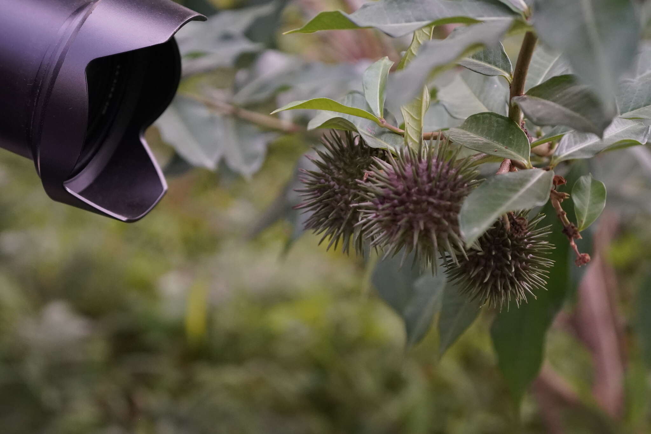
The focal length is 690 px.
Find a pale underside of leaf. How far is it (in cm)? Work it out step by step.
Location: (442, 57)
Edges: (388, 92), (510, 21)
Apparent size = sqrt((510 - 388)**2 + (92 - 21)**2) = 141 px
Actual size ~ 4.5 cm
Depth = focal length * actual size / apparent size = 690 * 4.5 / 141 = 22.0 cm
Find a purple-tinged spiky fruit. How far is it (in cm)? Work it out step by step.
Location: (418, 202)
Edges: (390, 254), (446, 142)
Apparent size = sqrt((446 - 390)**2 + (254 - 142)**2) = 125 px
Actual size ~ 4.8 cm
Depth = focal length * actual size / apparent size = 690 * 4.8 / 125 = 26.5 cm
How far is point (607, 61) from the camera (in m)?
0.21
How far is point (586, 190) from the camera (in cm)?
27.6
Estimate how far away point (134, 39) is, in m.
0.30
